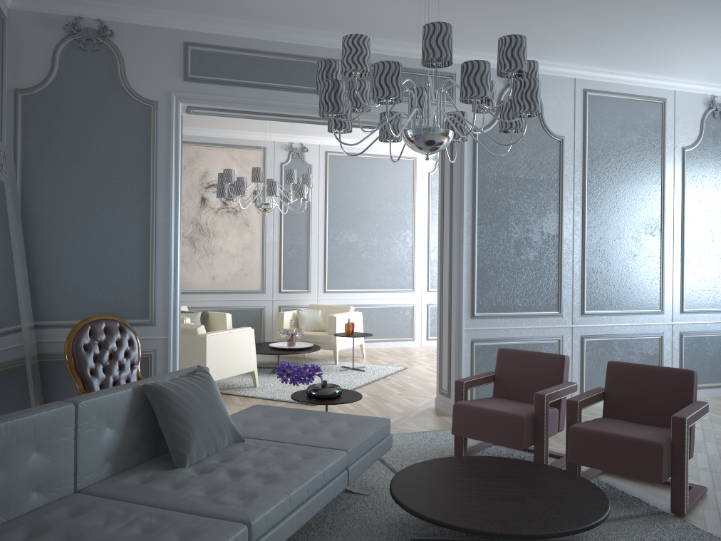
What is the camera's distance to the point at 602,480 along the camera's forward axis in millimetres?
3435

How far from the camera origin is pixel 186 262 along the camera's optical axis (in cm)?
764

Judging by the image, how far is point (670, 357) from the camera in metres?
5.44

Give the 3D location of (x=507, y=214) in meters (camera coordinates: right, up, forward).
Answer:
(1.14, 0.43, 4.89)

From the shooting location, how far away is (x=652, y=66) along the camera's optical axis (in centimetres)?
502

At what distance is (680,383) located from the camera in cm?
329

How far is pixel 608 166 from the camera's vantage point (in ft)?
17.0

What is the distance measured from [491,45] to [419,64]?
535 mm

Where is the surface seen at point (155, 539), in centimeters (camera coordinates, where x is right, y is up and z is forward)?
(-59, -77, 183)

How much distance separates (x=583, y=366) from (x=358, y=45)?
11.9 ft

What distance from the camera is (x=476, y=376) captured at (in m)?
3.90

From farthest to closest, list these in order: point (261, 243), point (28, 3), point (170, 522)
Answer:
point (261, 243)
point (28, 3)
point (170, 522)

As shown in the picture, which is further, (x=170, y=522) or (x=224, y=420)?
(x=224, y=420)

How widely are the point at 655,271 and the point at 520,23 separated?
8.25ft

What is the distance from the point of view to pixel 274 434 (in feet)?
9.60

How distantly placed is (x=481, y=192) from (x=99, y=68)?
2.79 m

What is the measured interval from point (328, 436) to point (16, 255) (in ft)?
6.74

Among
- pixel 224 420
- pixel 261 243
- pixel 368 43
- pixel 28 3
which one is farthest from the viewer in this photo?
pixel 261 243

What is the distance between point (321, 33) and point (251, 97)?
0.67 meters

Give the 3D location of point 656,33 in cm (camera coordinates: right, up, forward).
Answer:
(203, 162, 430)

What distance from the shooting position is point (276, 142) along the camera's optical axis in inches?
313

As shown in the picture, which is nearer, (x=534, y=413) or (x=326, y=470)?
(x=326, y=470)

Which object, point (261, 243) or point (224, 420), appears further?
point (261, 243)
